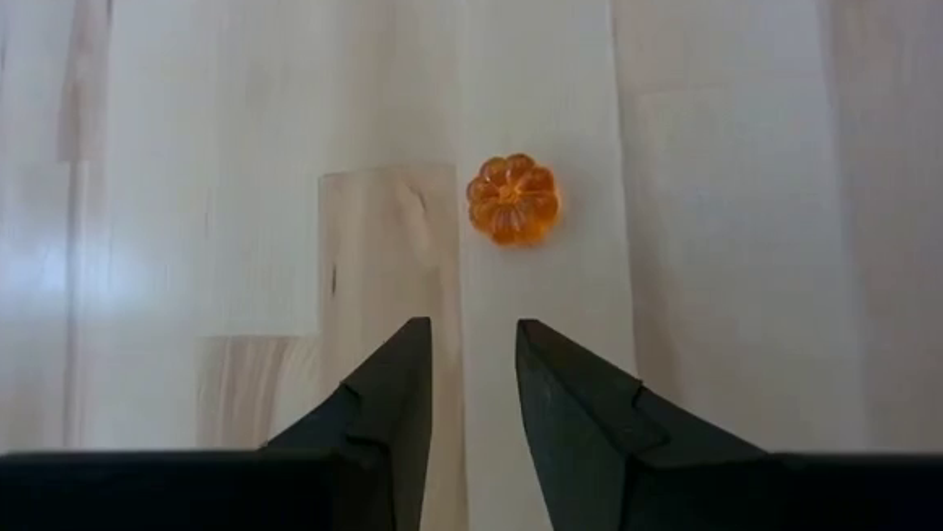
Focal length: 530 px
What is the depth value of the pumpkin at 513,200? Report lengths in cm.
13.2 cm.
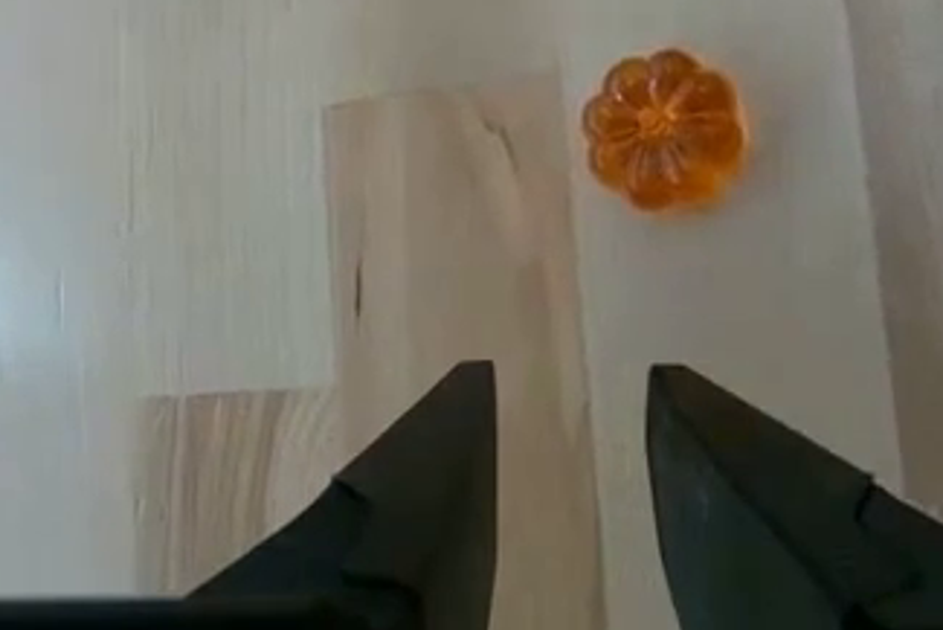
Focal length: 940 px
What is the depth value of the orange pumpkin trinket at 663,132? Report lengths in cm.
13.6 cm.
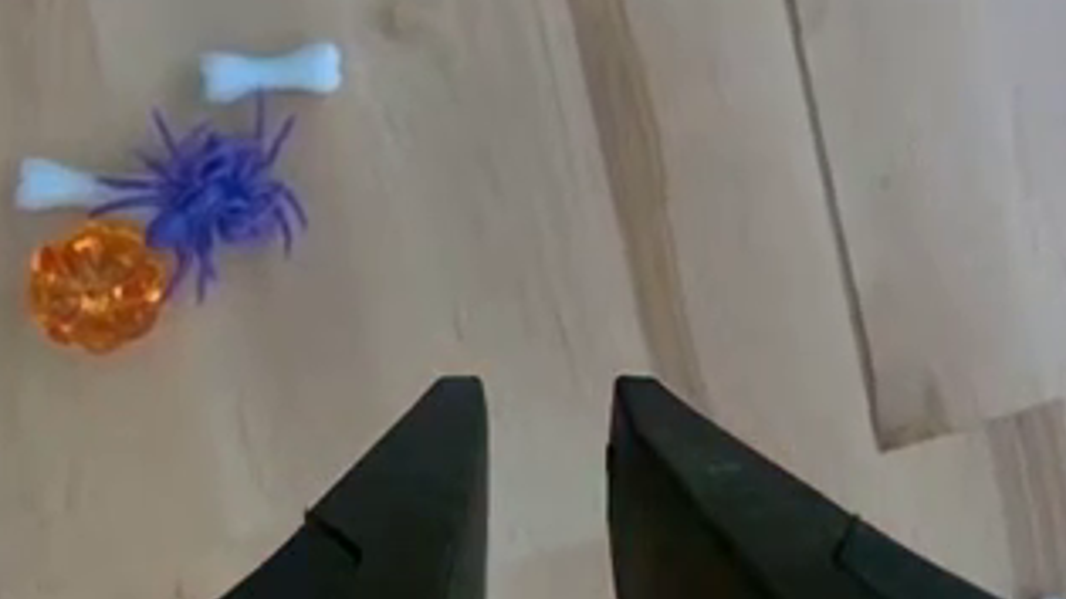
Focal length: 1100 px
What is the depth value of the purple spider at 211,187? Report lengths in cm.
19.8 cm.
